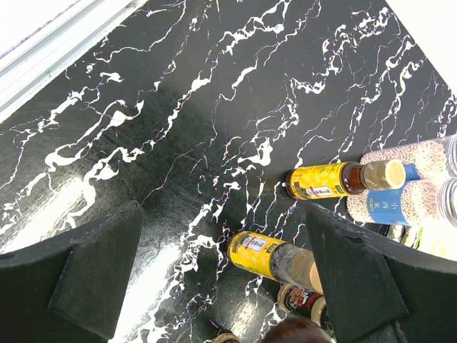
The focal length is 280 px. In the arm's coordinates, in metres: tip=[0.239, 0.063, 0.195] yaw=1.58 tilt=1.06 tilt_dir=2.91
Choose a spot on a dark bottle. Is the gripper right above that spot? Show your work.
Dark bottle: at (303, 300)
Spot straight below the gripper: (163, 211)
Gap right in the image ≈ 0.157 m
Gap up in the image ≈ -0.100 m
Image right, in the arm's axes = (cos(yaw), sin(yaw)) = (cos(1.58), sin(1.58)) = (-0.009, 1.000)
Image up, in the arm's axes = (-sin(yaw), cos(yaw)) = (-1.000, -0.009)
Move = gap right × image right + gap up × image up = 0.157 × (-0.009, 1.000) + (-0.100) × (-1.000, -0.009) = (0.099, 0.158) m
New position = tip + move = (0.239, 0.063) + (0.099, 0.158) = (0.338, 0.221) m
Length of the move = √(0.099² + 0.158²) = 0.186 m
Lined up (within 0.02 m)? 0.186 ≥ 0.02, so no
